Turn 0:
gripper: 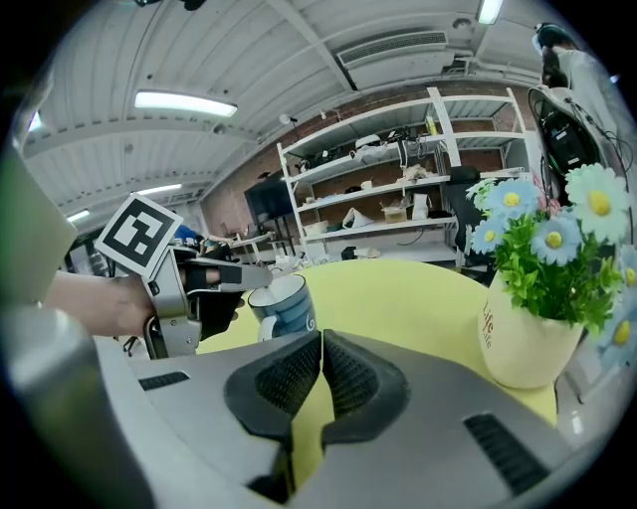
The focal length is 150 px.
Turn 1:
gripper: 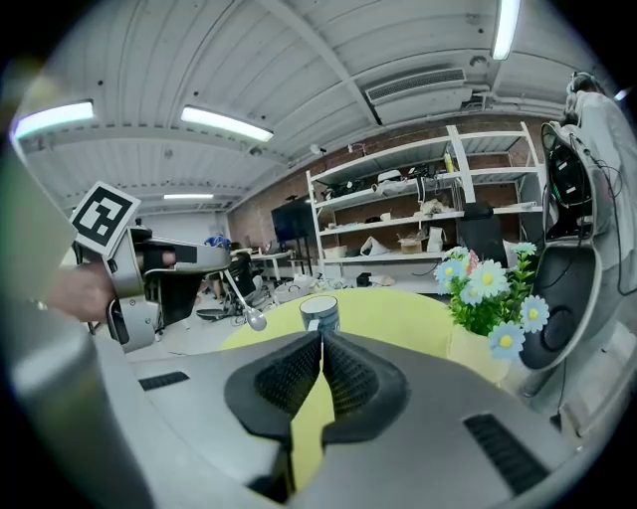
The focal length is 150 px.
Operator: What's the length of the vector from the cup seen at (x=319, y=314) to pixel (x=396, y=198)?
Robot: 2.62 m
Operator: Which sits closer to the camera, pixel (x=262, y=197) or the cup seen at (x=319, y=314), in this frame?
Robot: The cup seen at (x=319, y=314)
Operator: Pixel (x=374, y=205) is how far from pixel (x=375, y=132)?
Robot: 1.38 m
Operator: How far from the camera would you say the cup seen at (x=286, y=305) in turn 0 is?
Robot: 0.17 m
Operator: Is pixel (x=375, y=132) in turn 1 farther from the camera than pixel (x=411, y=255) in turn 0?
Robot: Yes
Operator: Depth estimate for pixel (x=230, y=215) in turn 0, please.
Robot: 4.23 m
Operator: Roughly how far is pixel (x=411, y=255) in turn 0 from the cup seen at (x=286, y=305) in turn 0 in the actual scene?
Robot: 2.09 m
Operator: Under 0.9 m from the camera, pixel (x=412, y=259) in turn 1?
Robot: No
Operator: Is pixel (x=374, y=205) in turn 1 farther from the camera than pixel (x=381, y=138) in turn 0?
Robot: Yes
